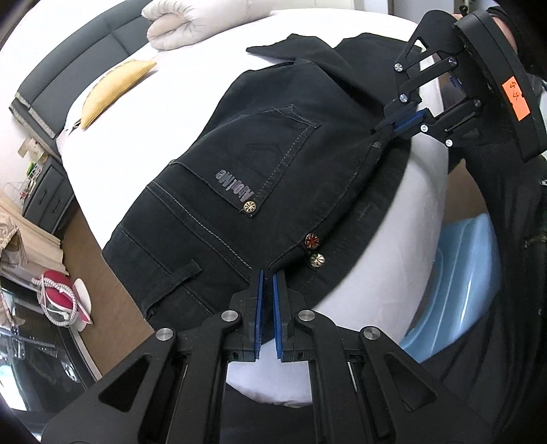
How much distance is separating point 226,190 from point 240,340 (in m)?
0.128

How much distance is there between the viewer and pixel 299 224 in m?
0.161

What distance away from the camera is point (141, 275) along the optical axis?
0.145 metres

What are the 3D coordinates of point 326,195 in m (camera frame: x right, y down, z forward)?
(0.050, -0.021, 0.168)

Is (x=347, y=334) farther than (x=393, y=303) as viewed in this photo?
No

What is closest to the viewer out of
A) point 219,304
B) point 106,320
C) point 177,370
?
point 177,370

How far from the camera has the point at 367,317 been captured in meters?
0.139

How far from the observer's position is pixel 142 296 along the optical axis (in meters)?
0.136

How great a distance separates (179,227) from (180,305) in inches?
2.44

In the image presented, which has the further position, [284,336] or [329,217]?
[329,217]

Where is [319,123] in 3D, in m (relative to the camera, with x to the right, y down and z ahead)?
(0.054, -0.098, 0.191)

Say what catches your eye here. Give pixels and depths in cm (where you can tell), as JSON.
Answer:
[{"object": "lettered back pocket", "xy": [260, 153], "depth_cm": 18.6}, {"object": "pants", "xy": [239, 164], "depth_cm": 18.3}, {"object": "bed", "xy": [136, 143]}, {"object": "yellow cushion", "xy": [109, 91], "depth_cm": 56.1}]

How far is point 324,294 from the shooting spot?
151mm

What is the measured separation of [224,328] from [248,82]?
0.935 feet

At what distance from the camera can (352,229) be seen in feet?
0.547

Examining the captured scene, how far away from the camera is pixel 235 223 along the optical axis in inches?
6.44

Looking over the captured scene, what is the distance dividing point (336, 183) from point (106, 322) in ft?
3.805

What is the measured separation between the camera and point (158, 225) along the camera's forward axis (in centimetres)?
16.1
